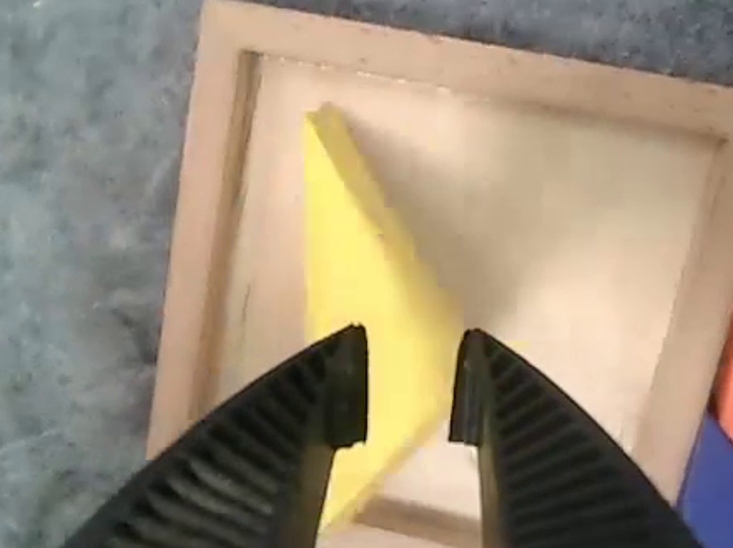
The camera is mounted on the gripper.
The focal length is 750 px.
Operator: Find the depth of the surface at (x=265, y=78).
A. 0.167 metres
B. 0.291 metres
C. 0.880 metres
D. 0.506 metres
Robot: A
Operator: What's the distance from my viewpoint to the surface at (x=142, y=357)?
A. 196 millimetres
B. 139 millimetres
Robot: A
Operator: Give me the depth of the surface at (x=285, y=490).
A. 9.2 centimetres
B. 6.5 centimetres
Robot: A
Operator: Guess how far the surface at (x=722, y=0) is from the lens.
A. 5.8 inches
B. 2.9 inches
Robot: A
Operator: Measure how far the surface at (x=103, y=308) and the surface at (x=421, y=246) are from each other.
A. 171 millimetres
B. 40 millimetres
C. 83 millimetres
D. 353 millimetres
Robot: C
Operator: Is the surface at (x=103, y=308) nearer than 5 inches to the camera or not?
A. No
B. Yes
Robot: A
